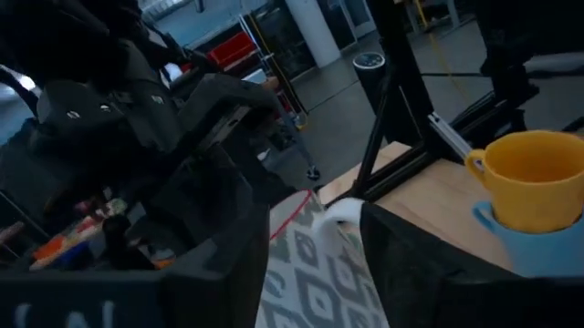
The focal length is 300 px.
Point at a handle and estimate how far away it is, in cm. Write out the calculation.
Position in the image: (481, 208)
Edges: (480, 201), (487, 228)
Size in pixels = √((487 − 480)² + (228 − 201)²) = 28 px
Actual size ≈ 3.8 cm
Distance from the camera = focal length × actual size / size in pixels = 300 × 3.8 / 28 = 40.7 cm
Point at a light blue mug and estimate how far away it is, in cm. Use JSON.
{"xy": [546, 254], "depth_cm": 32.1}
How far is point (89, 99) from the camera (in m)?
0.172
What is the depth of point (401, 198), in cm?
62.9
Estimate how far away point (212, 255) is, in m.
0.067
